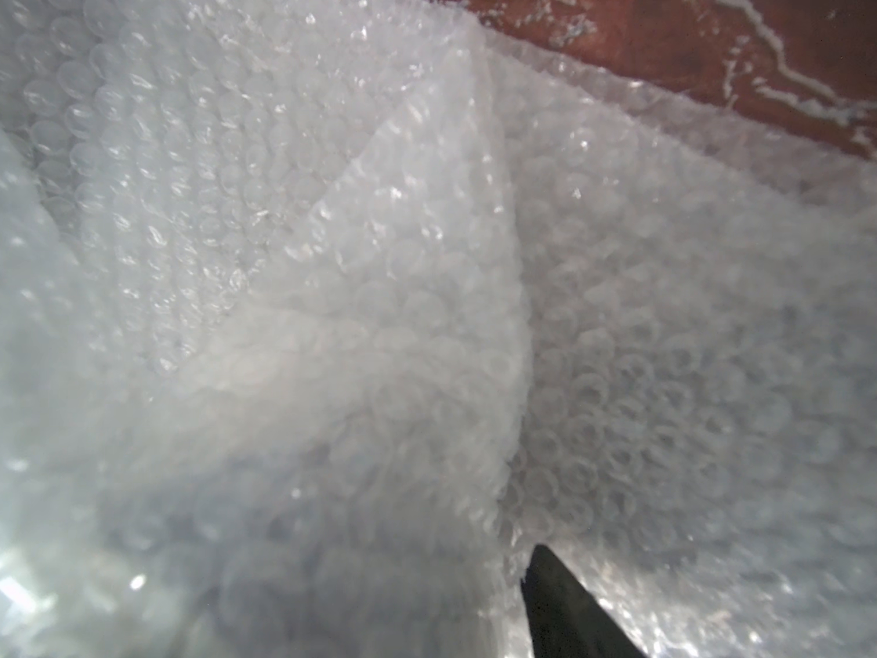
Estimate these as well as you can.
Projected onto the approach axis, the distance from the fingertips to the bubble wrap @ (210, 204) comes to 6.3 centimeters.
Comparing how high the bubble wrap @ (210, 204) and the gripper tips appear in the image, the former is higher.
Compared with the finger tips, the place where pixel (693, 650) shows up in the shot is lower.
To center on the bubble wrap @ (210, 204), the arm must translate left.
